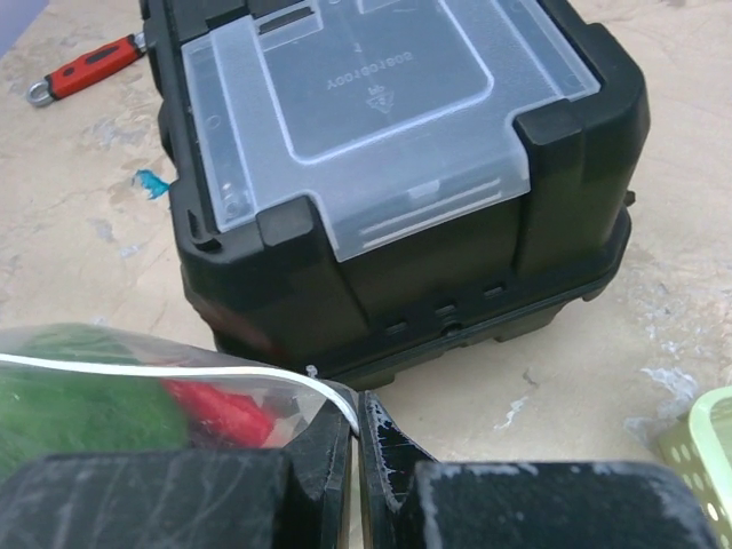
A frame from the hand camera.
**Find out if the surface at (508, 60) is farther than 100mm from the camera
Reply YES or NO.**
YES

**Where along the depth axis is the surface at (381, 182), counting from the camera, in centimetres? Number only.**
16.6

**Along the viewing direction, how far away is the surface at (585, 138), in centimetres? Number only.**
16.3

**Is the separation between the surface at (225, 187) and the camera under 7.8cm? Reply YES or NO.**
NO

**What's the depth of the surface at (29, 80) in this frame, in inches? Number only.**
22.2

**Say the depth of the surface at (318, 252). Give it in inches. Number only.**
6.6

